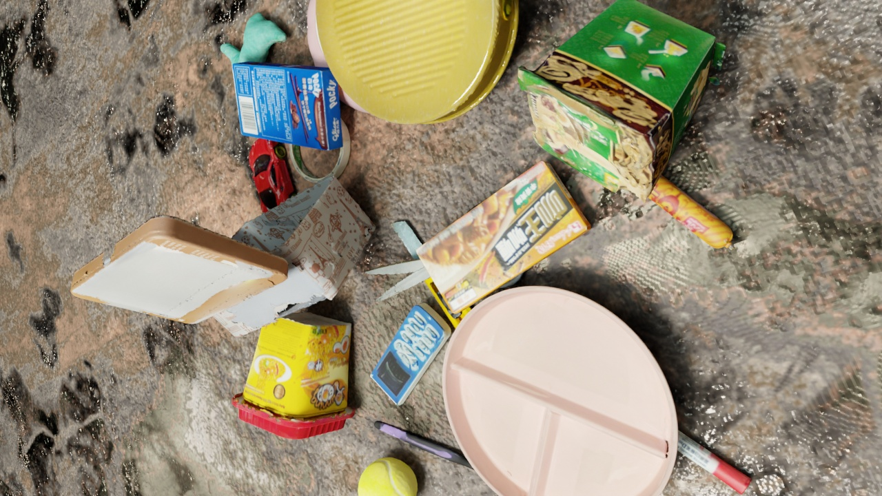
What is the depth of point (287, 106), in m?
0.70
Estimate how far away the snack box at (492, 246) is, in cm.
59.4
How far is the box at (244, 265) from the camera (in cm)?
64.5
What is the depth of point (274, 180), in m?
0.76
